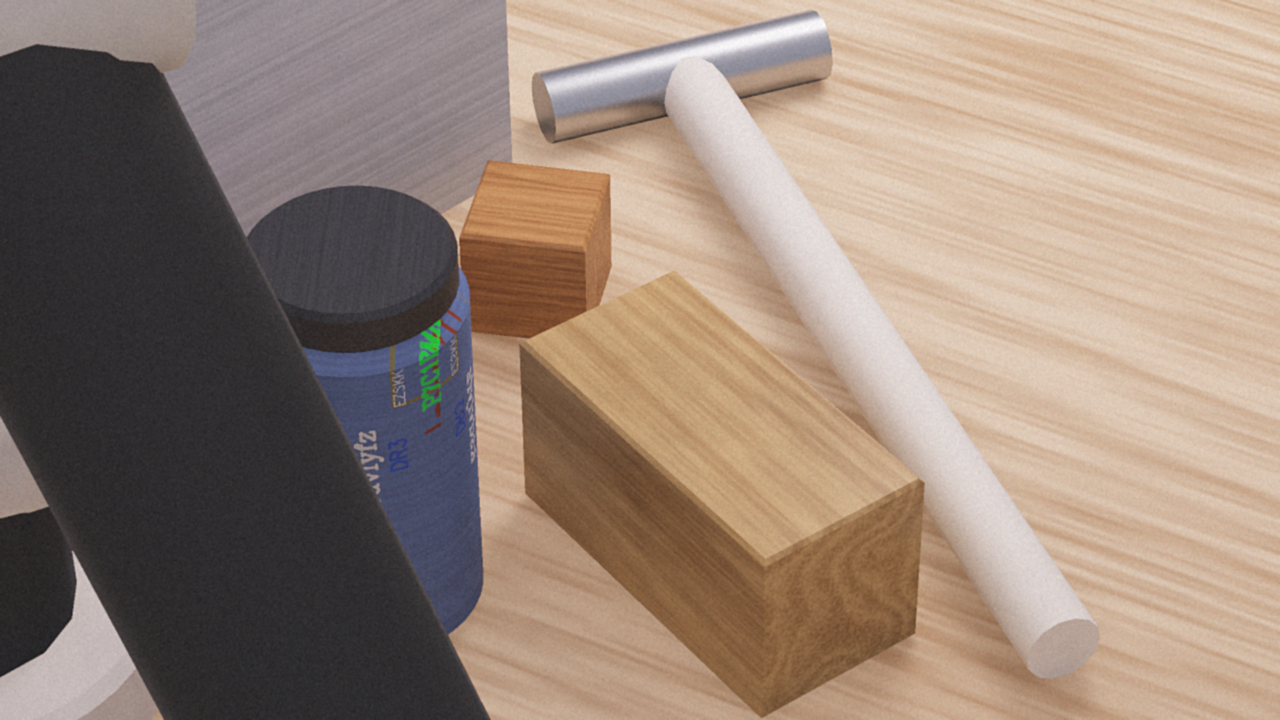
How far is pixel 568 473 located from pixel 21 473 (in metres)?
0.200

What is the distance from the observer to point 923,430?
1.141 m

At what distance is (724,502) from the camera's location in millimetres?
1053

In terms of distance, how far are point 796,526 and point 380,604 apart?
23.3 cm

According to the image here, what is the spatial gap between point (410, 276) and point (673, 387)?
11.2 centimetres

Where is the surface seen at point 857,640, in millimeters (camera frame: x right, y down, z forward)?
(67, 87, 1086)

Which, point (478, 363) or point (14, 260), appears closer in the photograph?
point (14, 260)

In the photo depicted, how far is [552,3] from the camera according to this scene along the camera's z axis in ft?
4.487

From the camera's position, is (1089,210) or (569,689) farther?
(1089,210)

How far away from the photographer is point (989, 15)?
136.0 cm

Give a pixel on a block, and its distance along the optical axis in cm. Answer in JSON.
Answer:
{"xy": [721, 491], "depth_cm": 105.7}

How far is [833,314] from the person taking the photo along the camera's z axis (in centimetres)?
118.8

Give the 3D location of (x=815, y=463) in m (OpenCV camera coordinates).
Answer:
(0.053, 0.031, 1.066)

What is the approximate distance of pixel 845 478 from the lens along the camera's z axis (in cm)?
106.1

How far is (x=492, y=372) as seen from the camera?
1.202 metres

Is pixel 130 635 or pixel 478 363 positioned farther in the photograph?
pixel 478 363

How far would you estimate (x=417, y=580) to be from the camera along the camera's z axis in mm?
863

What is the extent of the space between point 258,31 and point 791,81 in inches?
9.49
